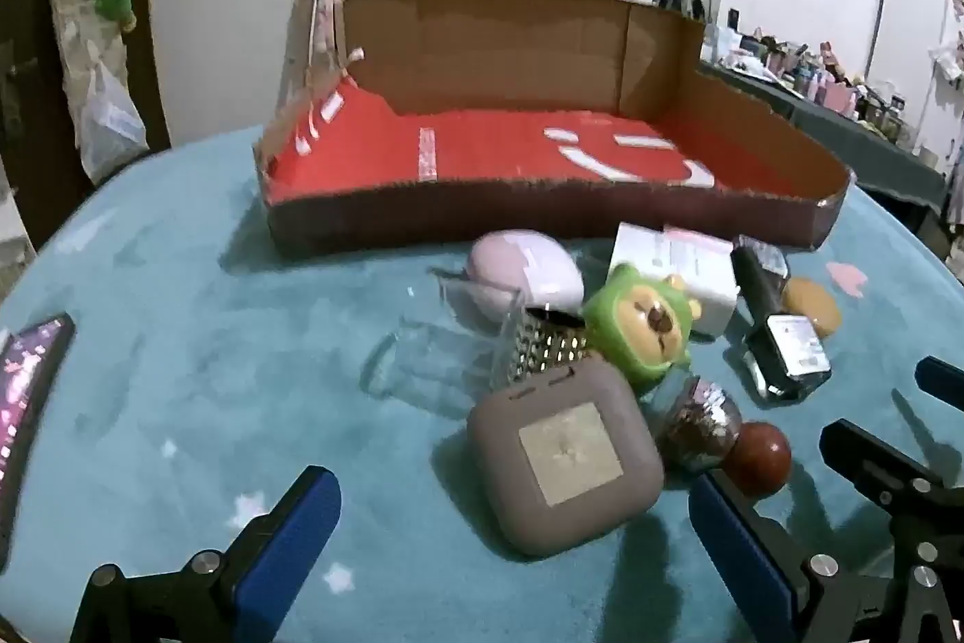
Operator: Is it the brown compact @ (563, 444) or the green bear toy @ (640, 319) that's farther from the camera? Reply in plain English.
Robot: Between the green bear toy @ (640, 319) and the brown compact @ (563, 444), the one that lies farther from the camera is the green bear toy.
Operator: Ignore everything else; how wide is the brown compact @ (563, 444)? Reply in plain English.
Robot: Side to side, the width of the brown compact @ (563, 444) is about 4.7cm.
